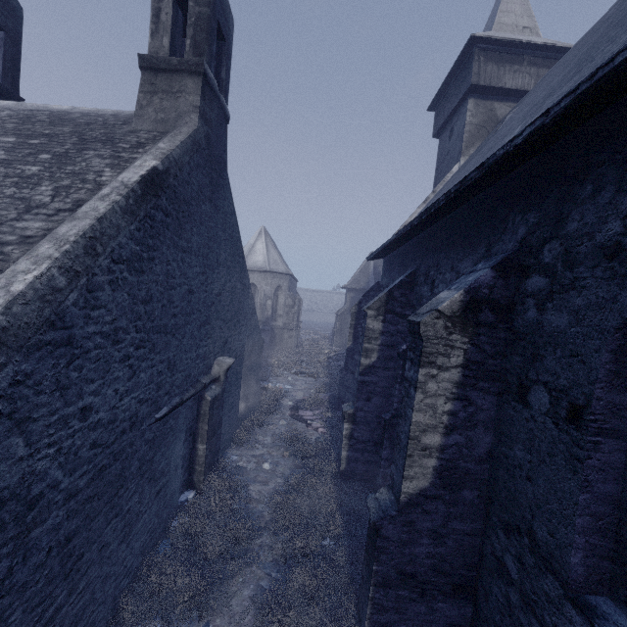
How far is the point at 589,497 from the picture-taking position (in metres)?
2.80

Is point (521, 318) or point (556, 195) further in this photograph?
point (521, 318)

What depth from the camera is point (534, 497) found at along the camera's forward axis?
11.0ft

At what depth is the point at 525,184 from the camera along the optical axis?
13.3 ft

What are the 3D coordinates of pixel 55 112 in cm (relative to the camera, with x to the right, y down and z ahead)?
(-580, -452, 704)

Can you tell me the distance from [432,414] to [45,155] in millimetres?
7358

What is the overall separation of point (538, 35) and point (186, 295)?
17.1m

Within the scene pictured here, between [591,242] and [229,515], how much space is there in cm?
779

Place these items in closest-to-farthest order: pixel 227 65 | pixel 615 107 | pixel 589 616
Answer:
1. pixel 589 616
2. pixel 615 107
3. pixel 227 65

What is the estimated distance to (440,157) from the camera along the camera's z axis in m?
14.8

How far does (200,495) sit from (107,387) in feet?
15.1

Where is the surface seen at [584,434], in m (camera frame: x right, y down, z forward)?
(2.44, 1.09, 2.82)

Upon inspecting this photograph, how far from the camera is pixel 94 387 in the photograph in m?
3.66

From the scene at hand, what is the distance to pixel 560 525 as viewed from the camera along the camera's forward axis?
2.97 meters

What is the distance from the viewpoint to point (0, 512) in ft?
8.49

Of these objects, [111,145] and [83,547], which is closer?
[83,547]

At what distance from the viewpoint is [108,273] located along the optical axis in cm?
373

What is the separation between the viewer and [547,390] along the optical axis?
332 centimetres

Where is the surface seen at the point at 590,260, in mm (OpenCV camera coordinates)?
(2600, -502, 2945)

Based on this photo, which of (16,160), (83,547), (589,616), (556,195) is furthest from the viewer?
(16,160)

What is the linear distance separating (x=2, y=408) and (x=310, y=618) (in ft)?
16.5

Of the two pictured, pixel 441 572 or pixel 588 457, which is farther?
pixel 441 572

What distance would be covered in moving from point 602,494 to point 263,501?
23.3ft
